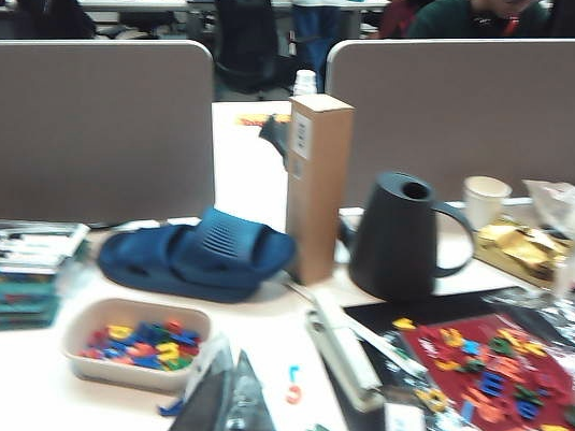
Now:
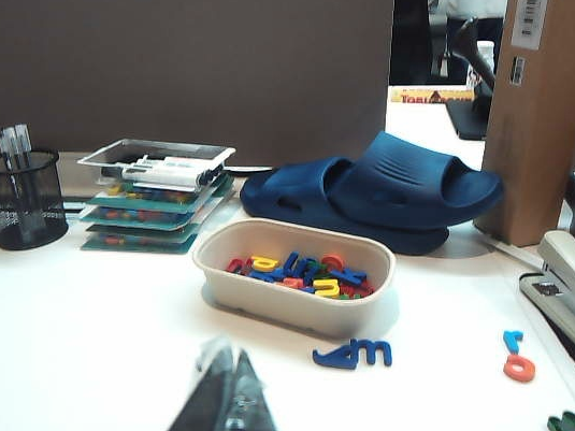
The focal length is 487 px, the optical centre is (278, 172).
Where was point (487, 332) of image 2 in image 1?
[279, 365]
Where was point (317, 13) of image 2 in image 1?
[152, 104]
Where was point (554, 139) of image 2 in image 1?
[325, 214]
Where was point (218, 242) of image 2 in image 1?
[80, 325]
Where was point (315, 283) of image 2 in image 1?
[159, 347]
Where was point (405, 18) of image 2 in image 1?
[252, 6]
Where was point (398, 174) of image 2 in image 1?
[220, 248]
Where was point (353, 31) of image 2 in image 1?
[183, 117]
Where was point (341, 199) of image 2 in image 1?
[179, 267]
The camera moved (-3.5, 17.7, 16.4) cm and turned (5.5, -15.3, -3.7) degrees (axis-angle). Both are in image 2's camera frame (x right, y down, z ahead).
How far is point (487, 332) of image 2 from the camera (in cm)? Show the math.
Match in image 1: (279, 365)
Lens distortion: small
Corrected for the turn = (279, 365) rotated by (-5.5, 15.3, 3.7) degrees = (400, 434)
Shift in y = 434 - 332 = 102 px
Pixels from centre = 434 - 172 = 262 px
Depth = (focal length · move down - pixels from centre · move ahead) / shift = (487 · 17.7 - 262 · 16.4) / 102 = (8619.9 - 4296.8) / 102 = 4323.1 / 102 = 42.4 cm
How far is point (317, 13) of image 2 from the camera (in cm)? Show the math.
Match in image 1: (152, 104)
Lens distortion: small
Corrected for the turn = (152, 104) rotated by (-5.5, 15.3, 3.7) degrees = (288, 149)
Shift in y = 149 - 13 = 136 px
Pixels from centre = 149 - 172 = -23 px
Depth = (focal length · move down - pixels from centre · move ahead) / shift = (487 · 17.7 - (-23) · 16.4) / 136 = (8619.9 - (-377.2)) / 136 = 8997.1 / 136 = 66.2 cm
